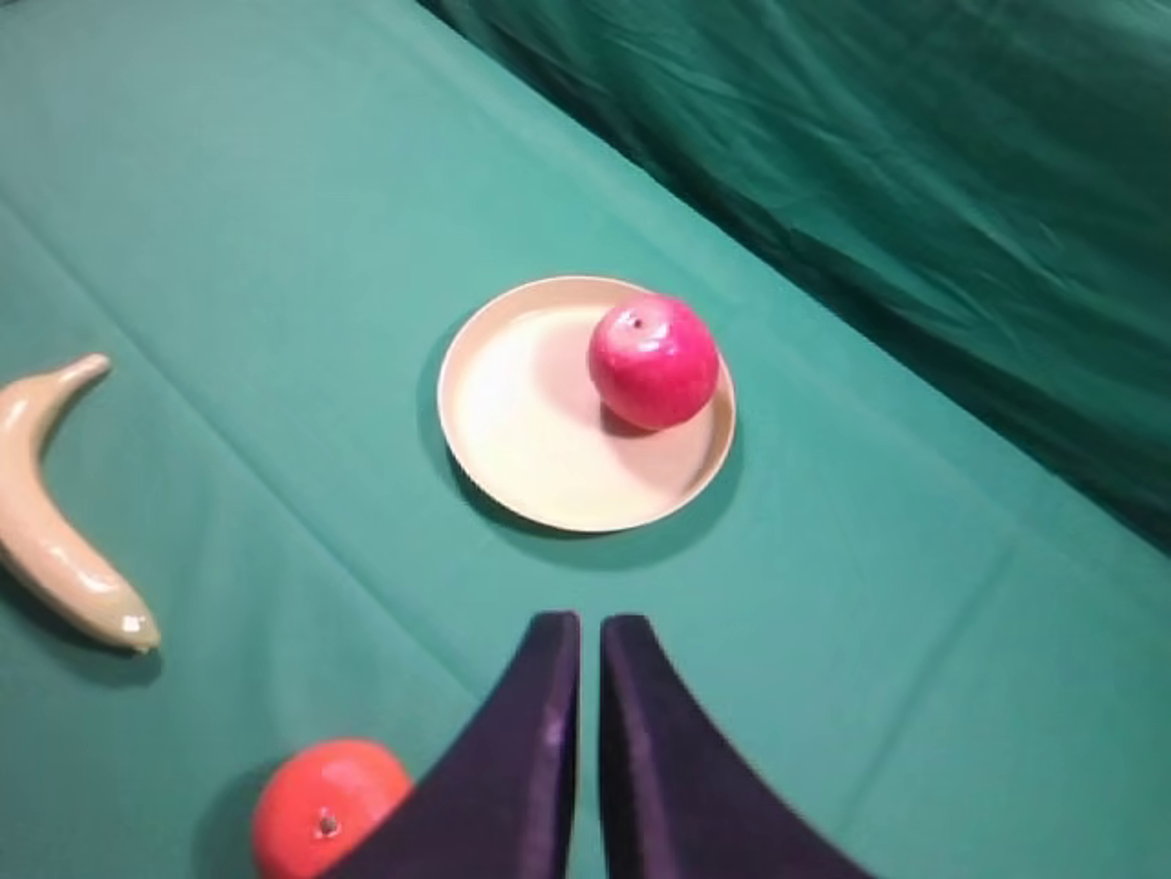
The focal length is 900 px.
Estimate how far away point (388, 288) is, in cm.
62.1
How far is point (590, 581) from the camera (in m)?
0.527
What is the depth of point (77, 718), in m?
0.471
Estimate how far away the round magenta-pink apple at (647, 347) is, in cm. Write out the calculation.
Real size ≈ 8.1 cm
Edge pixels: (624, 301), (683, 421)
Apparent size = sqrt((683 - 624)^2 + (421 - 301)^2) = 134 px
Distance from the camera = focal length * real size / apparent size = 900 * 8.1 / 134 = 54.4 cm
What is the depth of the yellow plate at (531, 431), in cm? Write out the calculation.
Real size ≈ 18.3 cm
Edge pixels: (478, 314), (687, 500)
Apparent size = sqrt((687 - 478)^2 + (500 - 314)^2) = 280 px
Distance from the camera = focal length * real size / apparent size = 900 * 18.3 / 280 = 58.8 cm
